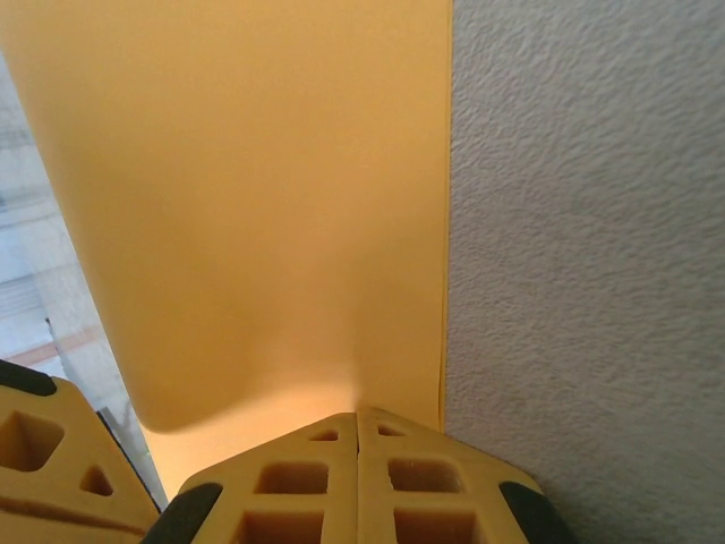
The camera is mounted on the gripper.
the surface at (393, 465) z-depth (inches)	2.8
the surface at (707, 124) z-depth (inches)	1.5
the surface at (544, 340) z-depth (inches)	2.2
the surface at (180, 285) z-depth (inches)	4.0
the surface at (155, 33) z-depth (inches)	3.2
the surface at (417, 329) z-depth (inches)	2.8
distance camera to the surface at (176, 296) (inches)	4.1
